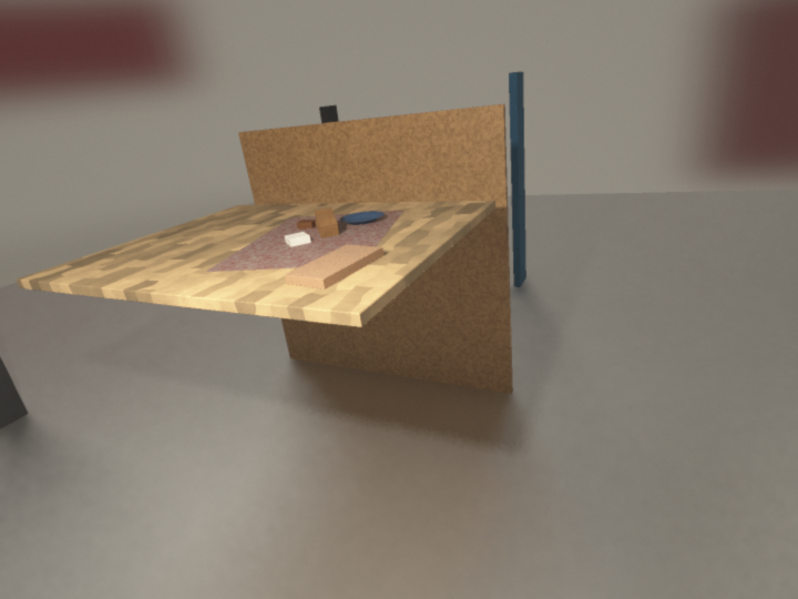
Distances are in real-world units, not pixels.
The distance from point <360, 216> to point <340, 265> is 56.2cm.
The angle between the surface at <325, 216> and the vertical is 72 degrees.
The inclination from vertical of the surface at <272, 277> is 90 degrees.
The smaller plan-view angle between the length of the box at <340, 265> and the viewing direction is 35 degrees.
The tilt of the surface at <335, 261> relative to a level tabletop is 0 degrees.
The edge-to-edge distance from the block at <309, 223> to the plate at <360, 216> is 7.9cm.
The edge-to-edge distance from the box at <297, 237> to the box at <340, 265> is 19.3cm.
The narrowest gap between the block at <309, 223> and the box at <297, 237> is 12.1cm.
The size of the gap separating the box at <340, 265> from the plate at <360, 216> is 27.1cm.
